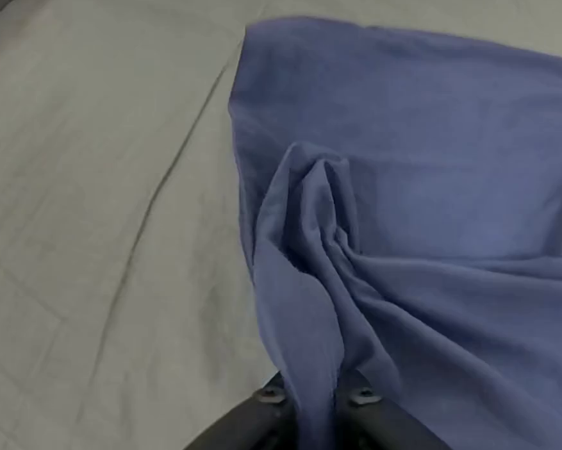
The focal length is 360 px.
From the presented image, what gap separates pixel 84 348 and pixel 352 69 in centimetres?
24.4

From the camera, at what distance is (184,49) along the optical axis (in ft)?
0.93

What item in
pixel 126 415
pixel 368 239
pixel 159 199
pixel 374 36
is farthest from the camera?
pixel 374 36

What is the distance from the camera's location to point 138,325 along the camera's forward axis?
163 millimetres

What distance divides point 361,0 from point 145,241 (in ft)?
1.04

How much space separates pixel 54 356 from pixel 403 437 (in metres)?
0.17

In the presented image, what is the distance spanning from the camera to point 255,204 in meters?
0.19

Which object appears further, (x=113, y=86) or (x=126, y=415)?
(x=113, y=86)

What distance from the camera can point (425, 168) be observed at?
19.9 cm

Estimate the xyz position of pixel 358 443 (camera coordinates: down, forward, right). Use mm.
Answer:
(50, 72, 17)

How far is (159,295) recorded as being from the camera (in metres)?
0.17

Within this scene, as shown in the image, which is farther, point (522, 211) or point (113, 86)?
point (113, 86)

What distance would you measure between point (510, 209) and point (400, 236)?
0.241ft

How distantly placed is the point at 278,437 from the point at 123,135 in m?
0.22

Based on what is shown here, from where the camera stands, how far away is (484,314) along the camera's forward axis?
0.492 feet

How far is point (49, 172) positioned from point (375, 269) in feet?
0.72

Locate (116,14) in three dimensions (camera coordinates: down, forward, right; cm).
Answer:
(-23.6, 34.5, -19.3)

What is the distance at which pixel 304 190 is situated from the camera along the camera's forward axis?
0.18m

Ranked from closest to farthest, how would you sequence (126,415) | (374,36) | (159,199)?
(126,415), (159,199), (374,36)

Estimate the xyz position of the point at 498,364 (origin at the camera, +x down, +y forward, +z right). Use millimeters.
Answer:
(66, 141, 99)

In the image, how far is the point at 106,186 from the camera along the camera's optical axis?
20.9 cm

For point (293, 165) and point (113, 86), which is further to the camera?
point (113, 86)

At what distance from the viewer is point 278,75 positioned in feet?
0.77
